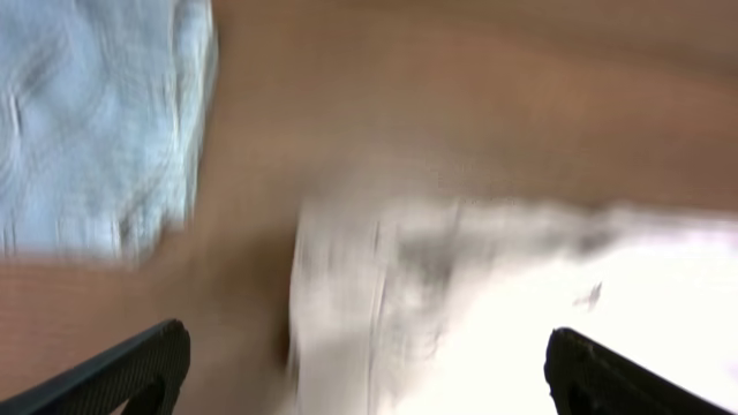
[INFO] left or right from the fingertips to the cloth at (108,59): Left
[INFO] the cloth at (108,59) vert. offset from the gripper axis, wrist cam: Up: 5 centimeters
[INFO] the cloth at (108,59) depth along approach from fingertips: 21 centimeters
